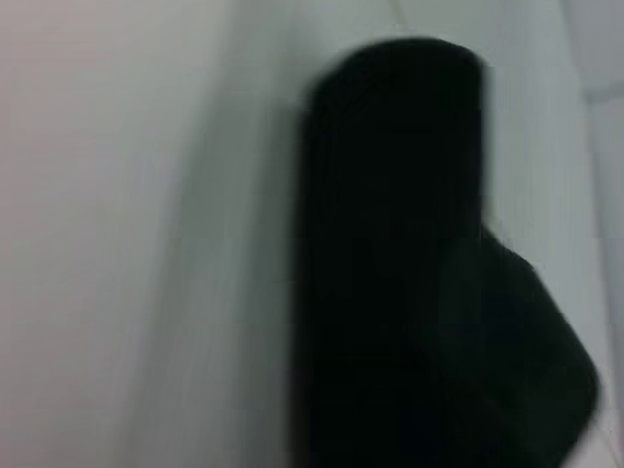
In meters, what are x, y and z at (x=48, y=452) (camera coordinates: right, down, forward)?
(-0.044, 0.036, 0.139)

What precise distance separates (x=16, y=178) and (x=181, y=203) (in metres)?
0.05

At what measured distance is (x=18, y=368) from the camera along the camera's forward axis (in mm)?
136

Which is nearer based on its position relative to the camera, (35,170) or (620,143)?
(35,170)

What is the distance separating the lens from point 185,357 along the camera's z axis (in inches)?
6.96

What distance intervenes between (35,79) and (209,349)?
0.231 ft

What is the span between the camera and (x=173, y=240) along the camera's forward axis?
179mm

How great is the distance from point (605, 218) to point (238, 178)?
3.078ft

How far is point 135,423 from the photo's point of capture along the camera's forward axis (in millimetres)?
159

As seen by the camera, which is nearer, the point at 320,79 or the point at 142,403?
the point at 142,403

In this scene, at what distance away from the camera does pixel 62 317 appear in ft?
0.48

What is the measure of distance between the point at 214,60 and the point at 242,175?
0.098 ft

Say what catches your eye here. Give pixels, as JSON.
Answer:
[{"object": "shirt", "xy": [420, 338]}]

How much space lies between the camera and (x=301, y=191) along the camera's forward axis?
242mm

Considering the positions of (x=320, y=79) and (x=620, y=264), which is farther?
(x=620, y=264)

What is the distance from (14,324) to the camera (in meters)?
0.14

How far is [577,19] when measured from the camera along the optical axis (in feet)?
3.38

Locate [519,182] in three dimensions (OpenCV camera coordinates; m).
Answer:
(0.146, -0.036, 0.569)
